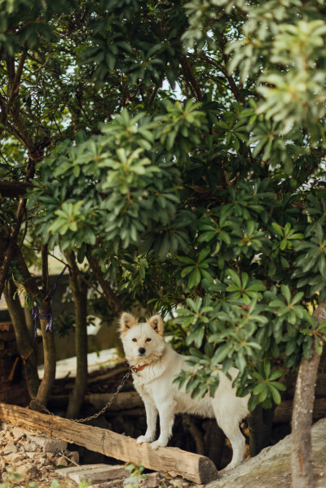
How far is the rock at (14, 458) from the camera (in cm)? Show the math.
Endpoints: (4, 462), (25, 454)
True size ≈ 22.8 cm
Size in the image = √((25 − 4)² + (462 − 454)²) = 22 px
Focal length ≈ 490 px
Depth = focal length × true size ÷ size in the image = 490 × 22.8 ÷ 22 = 507.8 cm
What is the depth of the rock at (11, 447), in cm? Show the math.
Endpoints: (2, 450), (17, 450)
True size ≈ 16.0 cm
Size in the image = 17 − 2 = 15 px
Depth = focal length × true size ÷ size in the image = 490 × 16.0 ÷ 15 = 522.7 cm
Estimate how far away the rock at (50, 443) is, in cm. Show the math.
Endpoints: (28, 439), (67, 448)
True size ≈ 41.0 cm
Size in the image = √((67 − 28)² + (448 − 439)²) = 40 px
Depth = focal length × true size ÷ size in the image = 490 × 41.0 ÷ 40 = 502.2 cm
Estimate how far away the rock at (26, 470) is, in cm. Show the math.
Endpoints: (15, 470), (37, 470)
True size ≈ 21.0 cm
Size in the image = 37 − 15 = 22 px
Depth = focal length × true size ÷ size in the image = 490 × 21.0 ÷ 22 = 467.7 cm
